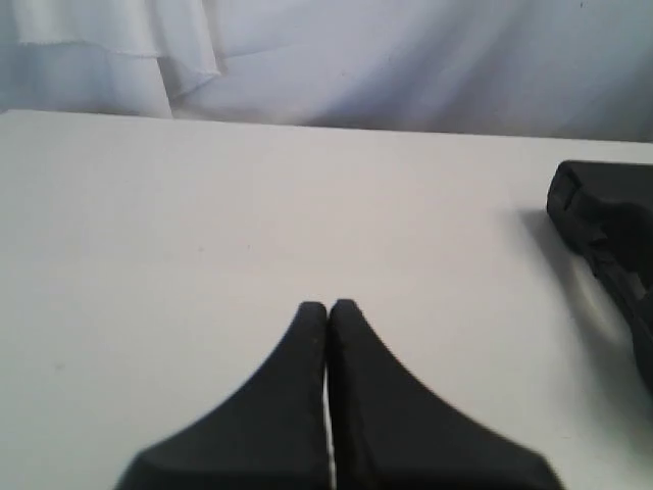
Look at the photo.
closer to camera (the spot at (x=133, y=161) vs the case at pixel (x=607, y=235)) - The case at pixel (x=607, y=235)
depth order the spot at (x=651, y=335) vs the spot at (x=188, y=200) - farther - The spot at (x=188, y=200)
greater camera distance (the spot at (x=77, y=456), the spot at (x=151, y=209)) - The spot at (x=151, y=209)
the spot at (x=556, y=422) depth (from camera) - 0.311 m
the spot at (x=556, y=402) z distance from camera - 0.323 m
